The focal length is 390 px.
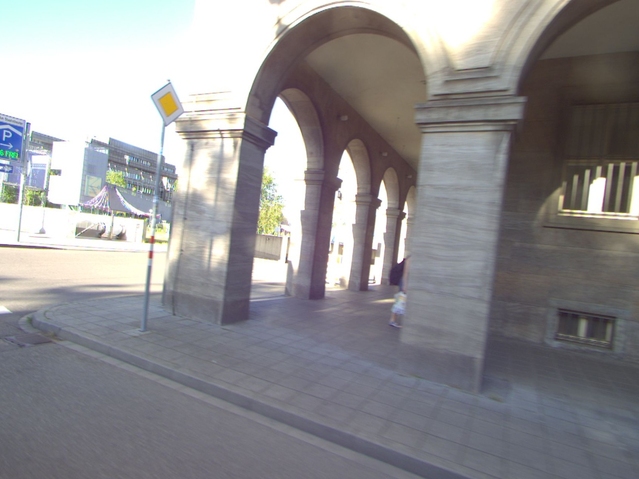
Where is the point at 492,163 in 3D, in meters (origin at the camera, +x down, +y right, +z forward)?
(-0.80, 1.88, 4.42)

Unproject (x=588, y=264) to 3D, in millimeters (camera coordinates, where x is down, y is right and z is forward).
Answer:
(409, 4552, 6878)

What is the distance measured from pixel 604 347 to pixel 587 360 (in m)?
0.78

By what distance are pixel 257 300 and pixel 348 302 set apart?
2.36 meters

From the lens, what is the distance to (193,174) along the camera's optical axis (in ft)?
20.5

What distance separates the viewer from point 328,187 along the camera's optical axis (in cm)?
990

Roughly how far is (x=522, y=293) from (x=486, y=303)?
3460mm

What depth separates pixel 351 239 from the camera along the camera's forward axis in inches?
514

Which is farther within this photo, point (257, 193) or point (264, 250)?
point (264, 250)

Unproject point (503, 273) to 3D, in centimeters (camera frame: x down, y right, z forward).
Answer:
(60, 339, 742)

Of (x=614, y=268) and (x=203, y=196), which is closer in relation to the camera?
(x=203, y=196)

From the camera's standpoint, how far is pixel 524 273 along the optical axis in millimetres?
7271

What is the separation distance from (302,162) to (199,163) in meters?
4.00

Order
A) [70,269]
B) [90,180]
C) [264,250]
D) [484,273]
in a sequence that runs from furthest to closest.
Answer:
1. [90,180]
2. [264,250]
3. [70,269]
4. [484,273]

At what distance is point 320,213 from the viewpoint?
381 inches

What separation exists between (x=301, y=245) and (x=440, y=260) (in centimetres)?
553

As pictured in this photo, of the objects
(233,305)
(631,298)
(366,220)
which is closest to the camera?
(233,305)

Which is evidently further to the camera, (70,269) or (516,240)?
(70,269)

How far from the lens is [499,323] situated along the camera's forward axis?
7.37 m

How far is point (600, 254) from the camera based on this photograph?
6812 millimetres

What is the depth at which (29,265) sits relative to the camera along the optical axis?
32.9 feet

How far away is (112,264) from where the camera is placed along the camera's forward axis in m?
12.6

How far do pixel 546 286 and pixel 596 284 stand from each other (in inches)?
28.6
